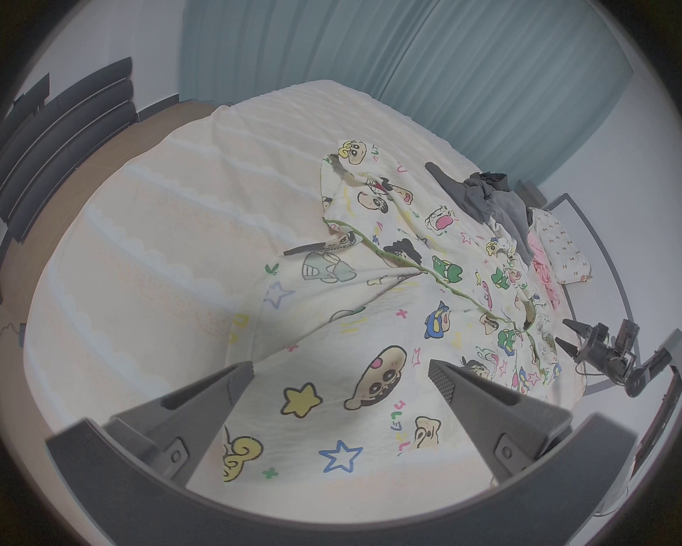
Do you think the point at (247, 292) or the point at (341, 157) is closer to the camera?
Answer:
the point at (247, 292)
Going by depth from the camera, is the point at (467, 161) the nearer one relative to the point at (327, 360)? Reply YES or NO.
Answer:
NO
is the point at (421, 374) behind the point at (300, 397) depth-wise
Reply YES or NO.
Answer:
YES
